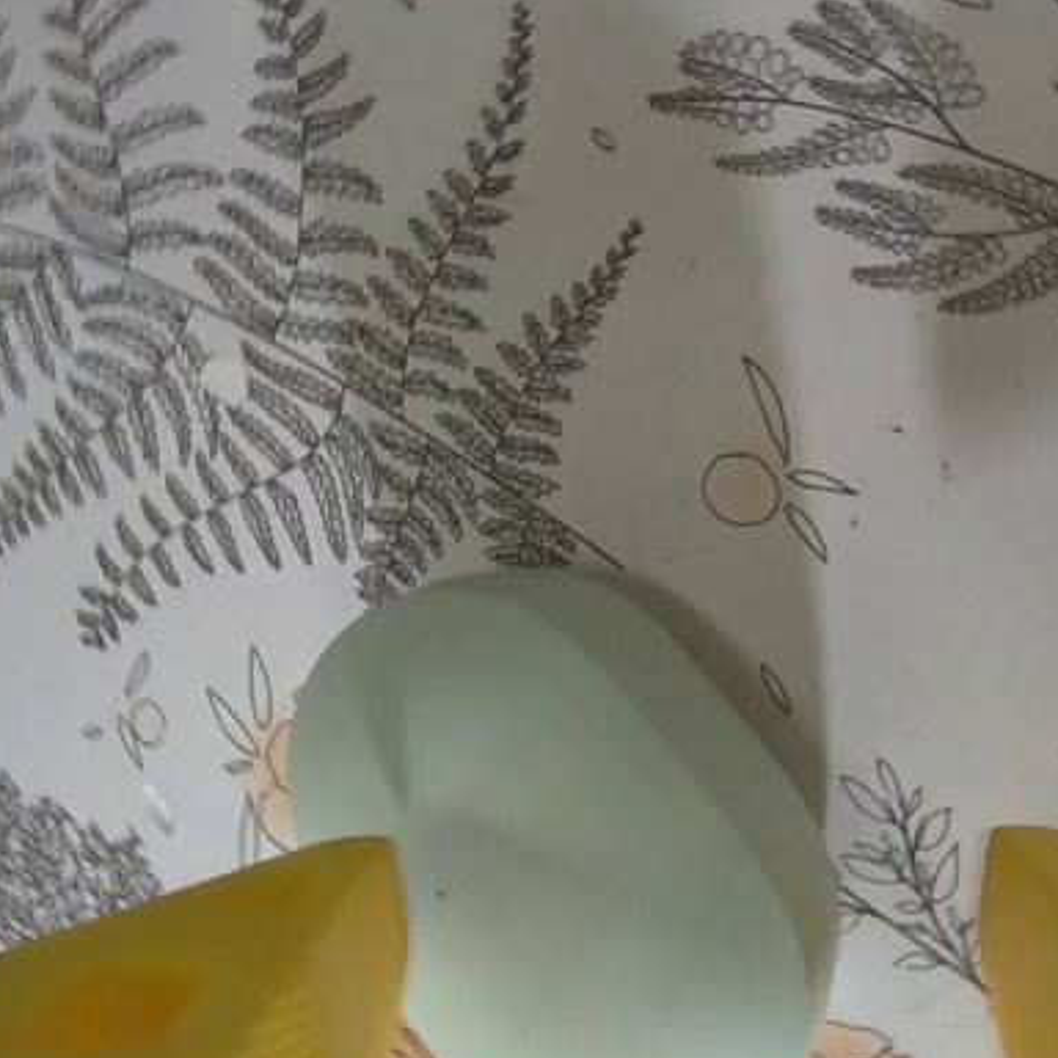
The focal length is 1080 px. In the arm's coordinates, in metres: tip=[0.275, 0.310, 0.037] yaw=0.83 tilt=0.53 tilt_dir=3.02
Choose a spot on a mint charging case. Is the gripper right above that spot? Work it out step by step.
Mint charging case: pixel (577, 838)
Going straight down, the gripper lands at: (694, 885)
Error right in the image: about -0.010 m
Error up in the image: about 0.004 m
Image right, in the arm's axes = (cos(yaw), sin(yaw)) = (cos(0.83), sin(0.83)) = (0.675, 0.738)
Image up, in the arm's axes = (-sin(yaw), cos(yaw)) = (-0.738, 0.675)
Move = error right * image right + error up * image up = -0.010 * (0.675, 0.738) + 0.004 * (-0.738, 0.675) = (-0.010, -0.005) m
Target = tip + move = (0.275, 0.310) + (-0.010, -0.005) = (0.265, 0.305) m
Length of the move = sqrt((-0.010)^2 + (-0.005)^2) = 0.011 m
Lined up (within 0.02 m)? 0.011 < 0.02, so yes
